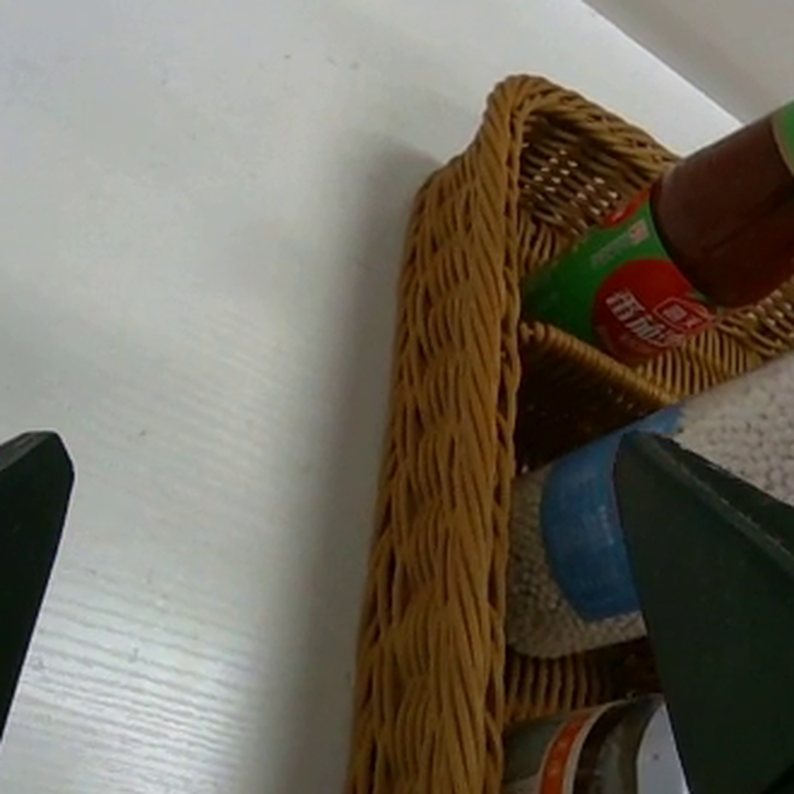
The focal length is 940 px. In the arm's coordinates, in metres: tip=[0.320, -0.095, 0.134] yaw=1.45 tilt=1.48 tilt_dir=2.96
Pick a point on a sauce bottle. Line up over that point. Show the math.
Sauce bottle: pixel (739, 215)
Going straight down, the gripper lands at: (73, 635)
Error right in the picture ≈ 0.140 m
Error up in the picture ≈ 0.121 m
Picture right, in the arm's axes = (cos(yaw), sin(yaw)) = (cos(1.45), sin(1.45)) = (0.121, 0.993)
Picture up, in the arm's axes = (-sin(yaw), cos(yaw)) = (-0.993, 0.121)
Move = error right * picture right + error up * picture up = 0.140 * (0.121, 0.993) + 0.121 * (-0.993, 0.121) = (-0.103, 0.154) m
New position = tip + move = (0.320, -0.095) + (-0.103, 0.154) = (0.217, 0.059) m
Length of the move = sqrt((-0.103)^2 + 0.154^2) = 0.185 m
Already lined up (within 0.02 m)? 0.185 >= 0.02, so no
